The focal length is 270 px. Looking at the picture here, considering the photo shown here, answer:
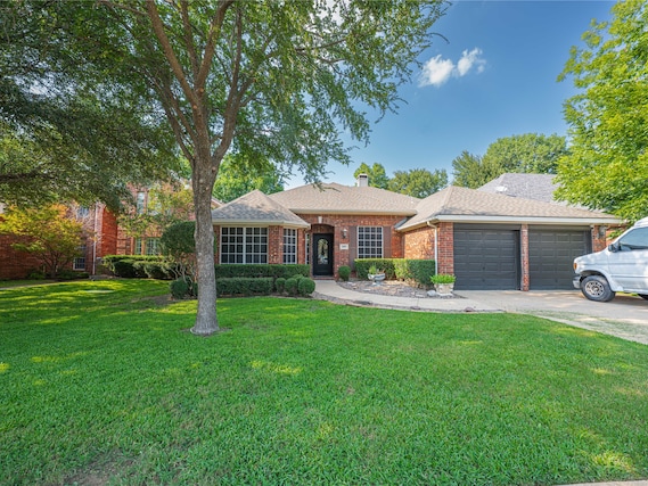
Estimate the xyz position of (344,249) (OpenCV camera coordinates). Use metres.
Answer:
(1.02, 0.36, 13.74)

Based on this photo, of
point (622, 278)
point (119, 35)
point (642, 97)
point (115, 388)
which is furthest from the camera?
point (642, 97)

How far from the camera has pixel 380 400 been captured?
2.67 m

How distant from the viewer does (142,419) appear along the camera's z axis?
2.38m

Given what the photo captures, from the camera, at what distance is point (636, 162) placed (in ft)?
29.0

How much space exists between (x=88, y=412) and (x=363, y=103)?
22.8 ft

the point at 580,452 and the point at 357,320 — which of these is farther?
the point at 357,320

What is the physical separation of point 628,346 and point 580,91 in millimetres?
11539

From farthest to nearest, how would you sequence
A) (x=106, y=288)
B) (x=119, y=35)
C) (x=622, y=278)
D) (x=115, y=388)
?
1. (x=106, y=288)
2. (x=622, y=278)
3. (x=119, y=35)
4. (x=115, y=388)

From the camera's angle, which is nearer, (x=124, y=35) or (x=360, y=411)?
(x=360, y=411)

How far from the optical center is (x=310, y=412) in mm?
2471

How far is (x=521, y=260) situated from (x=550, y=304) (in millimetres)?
3054

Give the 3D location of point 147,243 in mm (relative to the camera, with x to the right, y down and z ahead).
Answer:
(-11489, 21, 17716)

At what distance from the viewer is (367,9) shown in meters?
4.50

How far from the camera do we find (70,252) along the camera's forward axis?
1541 cm

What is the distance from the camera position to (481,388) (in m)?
2.89

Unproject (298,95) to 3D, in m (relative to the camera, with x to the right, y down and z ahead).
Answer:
(-0.54, -3.13, 5.78)

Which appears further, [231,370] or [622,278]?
[622,278]

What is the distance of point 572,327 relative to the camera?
5219mm

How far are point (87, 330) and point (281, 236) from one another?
23.9ft

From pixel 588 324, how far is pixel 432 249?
5.31 m

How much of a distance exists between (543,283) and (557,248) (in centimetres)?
148

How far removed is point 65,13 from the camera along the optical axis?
15.4 ft
